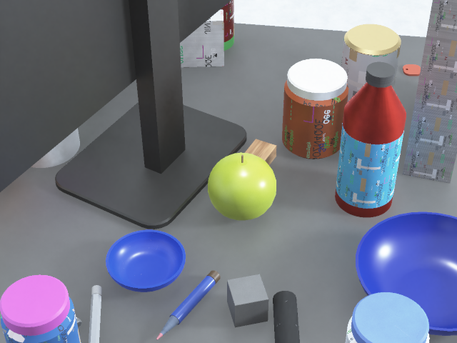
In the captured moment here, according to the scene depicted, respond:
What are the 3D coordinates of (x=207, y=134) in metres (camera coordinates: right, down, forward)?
(-0.028, -0.048, 1.082)

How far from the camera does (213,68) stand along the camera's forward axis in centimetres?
121.8

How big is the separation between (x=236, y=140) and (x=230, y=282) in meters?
0.27

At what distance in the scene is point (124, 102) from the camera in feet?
3.79

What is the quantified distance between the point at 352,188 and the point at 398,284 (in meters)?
0.13

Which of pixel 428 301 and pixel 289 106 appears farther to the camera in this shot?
pixel 289 106

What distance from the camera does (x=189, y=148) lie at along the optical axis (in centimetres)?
106.1

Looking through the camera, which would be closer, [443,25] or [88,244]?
[443,25]

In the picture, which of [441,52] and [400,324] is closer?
[400,324]

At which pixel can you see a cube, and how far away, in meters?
(247, 300), 0.834 meters

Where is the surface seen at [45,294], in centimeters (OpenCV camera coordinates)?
(-15.4, 10.3, 69.0)

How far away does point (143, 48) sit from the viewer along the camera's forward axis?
35.82 inches

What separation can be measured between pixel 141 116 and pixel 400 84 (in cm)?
41.0

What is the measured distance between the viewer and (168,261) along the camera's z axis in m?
0.92

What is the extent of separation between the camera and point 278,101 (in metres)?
1.15

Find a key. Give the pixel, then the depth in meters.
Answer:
(411, 70), 1.205 meters

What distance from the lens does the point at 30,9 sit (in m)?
0.75

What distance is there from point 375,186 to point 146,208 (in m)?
0.27

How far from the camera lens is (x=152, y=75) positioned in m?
0.93
